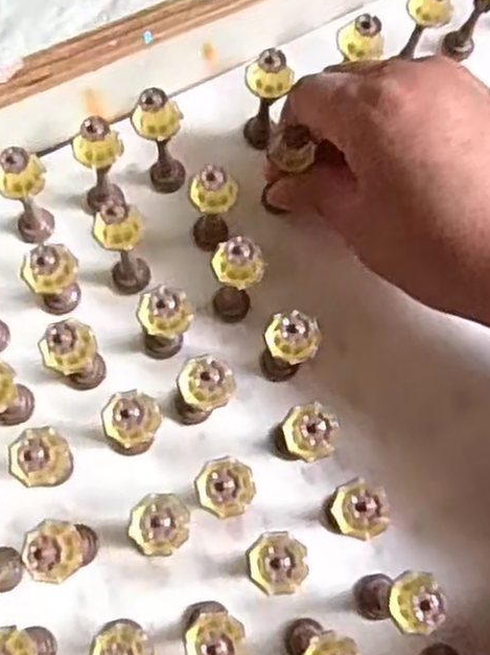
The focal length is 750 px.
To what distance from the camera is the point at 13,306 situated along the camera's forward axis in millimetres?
304

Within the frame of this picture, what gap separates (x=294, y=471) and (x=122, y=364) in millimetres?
79

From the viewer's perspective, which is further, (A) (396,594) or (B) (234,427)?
(B) (234,427)

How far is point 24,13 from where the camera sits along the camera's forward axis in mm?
354

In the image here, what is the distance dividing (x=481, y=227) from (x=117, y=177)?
160 millimetres

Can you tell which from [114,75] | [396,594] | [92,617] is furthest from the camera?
[114,75]

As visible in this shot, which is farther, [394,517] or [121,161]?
[121,161]

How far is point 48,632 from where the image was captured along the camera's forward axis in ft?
0.880

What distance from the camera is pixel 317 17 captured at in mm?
335

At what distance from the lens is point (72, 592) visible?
27.4 cm

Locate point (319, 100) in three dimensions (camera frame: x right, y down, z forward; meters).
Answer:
(0.026, -0.079, 0.261)

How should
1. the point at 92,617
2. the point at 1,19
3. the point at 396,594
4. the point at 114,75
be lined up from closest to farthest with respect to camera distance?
the point at 396,594, the point at 92,617, the point at 114,75, the point at 1,19

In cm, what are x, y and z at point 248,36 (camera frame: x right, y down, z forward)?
(0.1, -12.6, 32.2)

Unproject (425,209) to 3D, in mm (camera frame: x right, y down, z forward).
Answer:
(56, -37, 235)

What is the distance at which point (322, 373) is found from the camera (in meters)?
0.305

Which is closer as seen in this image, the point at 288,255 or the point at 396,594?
the point at 396,594

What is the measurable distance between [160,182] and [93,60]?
5.6 cm

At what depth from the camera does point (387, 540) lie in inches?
11.33

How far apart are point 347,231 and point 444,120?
0.178ft

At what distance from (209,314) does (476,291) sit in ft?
0.369

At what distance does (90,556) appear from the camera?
0.907 feet

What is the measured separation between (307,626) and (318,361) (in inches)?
3.92

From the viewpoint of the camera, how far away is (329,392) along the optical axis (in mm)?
303
